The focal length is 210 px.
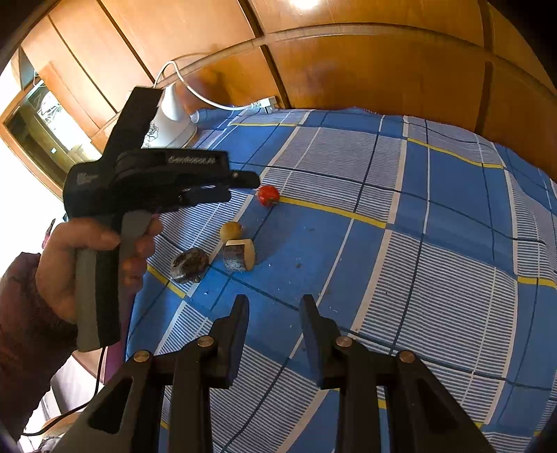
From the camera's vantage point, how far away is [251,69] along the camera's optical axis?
1.058 ft

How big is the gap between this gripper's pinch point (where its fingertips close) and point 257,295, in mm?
77

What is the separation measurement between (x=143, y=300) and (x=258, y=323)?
0.16 m

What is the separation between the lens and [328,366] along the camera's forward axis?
2.70 inches

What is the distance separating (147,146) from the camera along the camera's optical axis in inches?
13.73

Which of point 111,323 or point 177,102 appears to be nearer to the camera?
point 111,323

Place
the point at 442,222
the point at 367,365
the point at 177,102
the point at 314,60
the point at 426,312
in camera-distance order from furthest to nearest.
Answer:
1. the point at 177,102
2. the point at 314,60
3. the point at 442,222
4. the point at 426,312
5. the point at 367,365

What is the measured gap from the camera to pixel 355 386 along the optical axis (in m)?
0.05

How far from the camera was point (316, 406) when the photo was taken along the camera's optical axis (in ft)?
0.44

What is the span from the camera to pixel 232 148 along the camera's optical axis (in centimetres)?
33.7

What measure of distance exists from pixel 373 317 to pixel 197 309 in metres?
0.17

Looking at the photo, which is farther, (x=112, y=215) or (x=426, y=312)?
(x=426, y=312)

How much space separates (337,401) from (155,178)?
0.684 feet

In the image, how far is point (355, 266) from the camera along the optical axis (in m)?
0.19

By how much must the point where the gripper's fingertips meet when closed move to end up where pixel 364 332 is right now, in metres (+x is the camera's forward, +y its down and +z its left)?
(0.026, 0.037, -0.074)

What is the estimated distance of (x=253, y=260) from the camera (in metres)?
0.21

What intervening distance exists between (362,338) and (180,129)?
0.47 meters

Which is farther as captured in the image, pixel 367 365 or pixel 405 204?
pixel 405 204

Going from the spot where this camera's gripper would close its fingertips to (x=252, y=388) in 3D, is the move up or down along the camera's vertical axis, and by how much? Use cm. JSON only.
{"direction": "down", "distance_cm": 9.1}

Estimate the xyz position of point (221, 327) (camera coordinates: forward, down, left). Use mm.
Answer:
(84, 36, 22)

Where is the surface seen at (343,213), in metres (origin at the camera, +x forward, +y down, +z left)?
(0.215, -0.031, -0.073)

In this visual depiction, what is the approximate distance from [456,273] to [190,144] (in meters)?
0.50

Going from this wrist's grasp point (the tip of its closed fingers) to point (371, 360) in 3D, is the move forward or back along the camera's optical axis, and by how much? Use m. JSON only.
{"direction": "back", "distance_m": 0.065}

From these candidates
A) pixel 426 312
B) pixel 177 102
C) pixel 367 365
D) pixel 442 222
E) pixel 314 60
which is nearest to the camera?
pixel 367 365

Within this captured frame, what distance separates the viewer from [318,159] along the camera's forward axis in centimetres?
26.5

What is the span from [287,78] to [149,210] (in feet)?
1.19

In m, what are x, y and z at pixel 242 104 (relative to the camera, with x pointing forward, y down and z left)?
(0.417, -0.321, 0.072)
